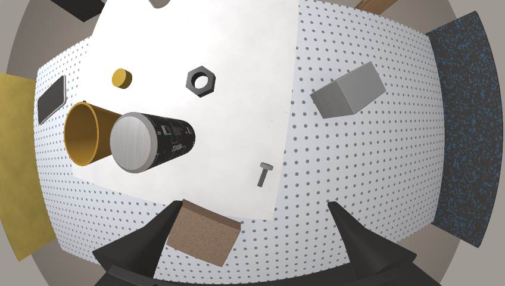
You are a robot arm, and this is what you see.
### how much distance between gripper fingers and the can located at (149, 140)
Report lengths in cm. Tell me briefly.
Looks like 9.6 cm.

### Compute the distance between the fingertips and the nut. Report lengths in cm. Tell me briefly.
It measures 20.7 cm.

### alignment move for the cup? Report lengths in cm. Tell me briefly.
About 25.0 cm to the left and 3.3 cm up.

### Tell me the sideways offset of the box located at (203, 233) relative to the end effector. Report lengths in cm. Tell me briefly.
It comes to 7.7 cm to the left.

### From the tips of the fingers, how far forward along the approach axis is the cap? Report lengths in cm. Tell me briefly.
Close to 14.6 cm.

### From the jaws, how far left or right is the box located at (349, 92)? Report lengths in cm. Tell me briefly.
10.6 cm to the right, approximately.

